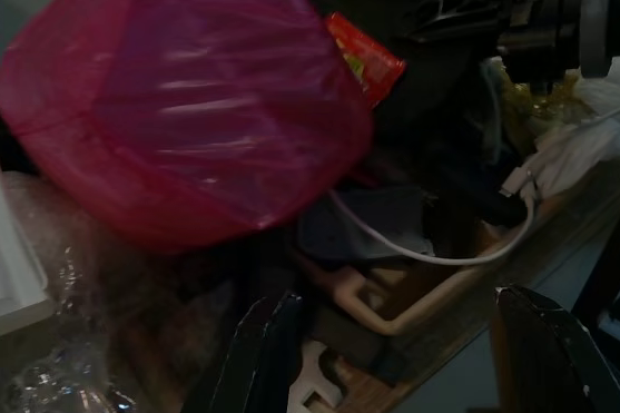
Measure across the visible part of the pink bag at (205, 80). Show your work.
Actual size: about 13.8 cm
Endpoints: (63, 188), (308, 3)
Apparent size = sqrt((308 - 63)^2 + (188 - 3)^2) = 307 px
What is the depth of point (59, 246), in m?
0.202
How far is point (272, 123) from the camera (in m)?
0.198
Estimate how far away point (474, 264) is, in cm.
29.2
